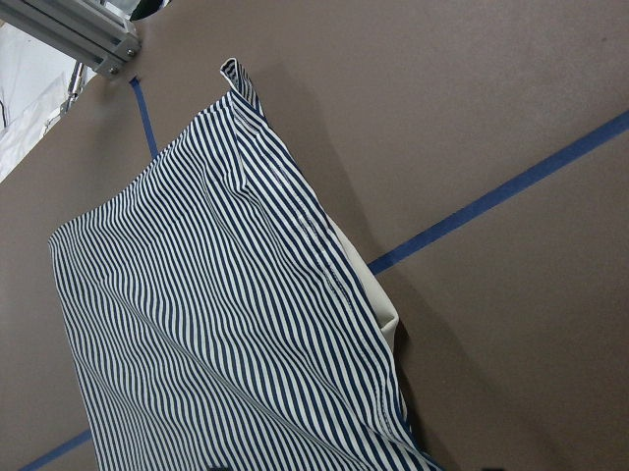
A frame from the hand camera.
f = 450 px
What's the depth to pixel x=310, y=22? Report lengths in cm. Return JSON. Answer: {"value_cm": 40.8}
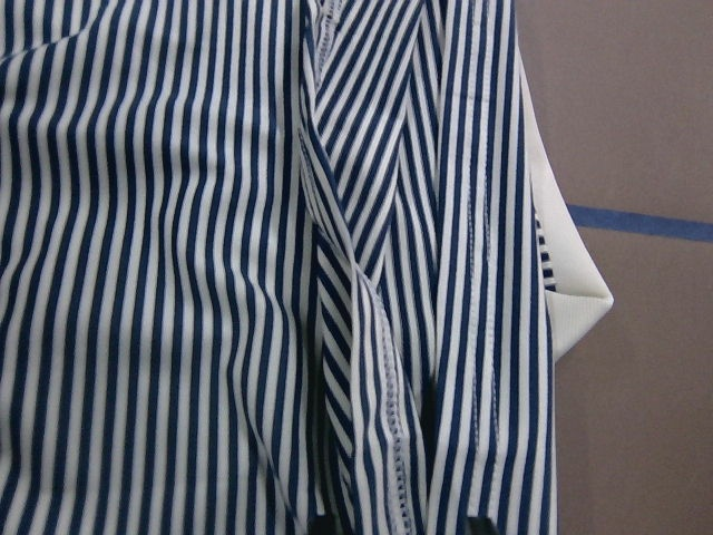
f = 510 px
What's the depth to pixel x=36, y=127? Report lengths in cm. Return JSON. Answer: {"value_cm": 17.5}
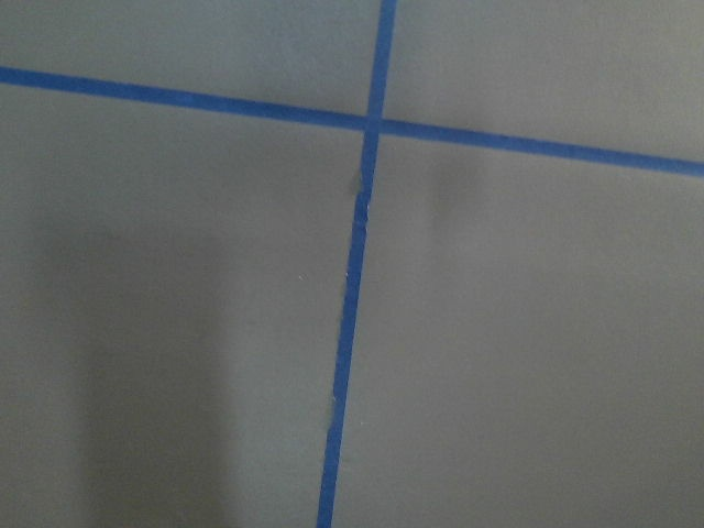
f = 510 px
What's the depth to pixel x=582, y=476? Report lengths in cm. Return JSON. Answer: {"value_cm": 35.7}
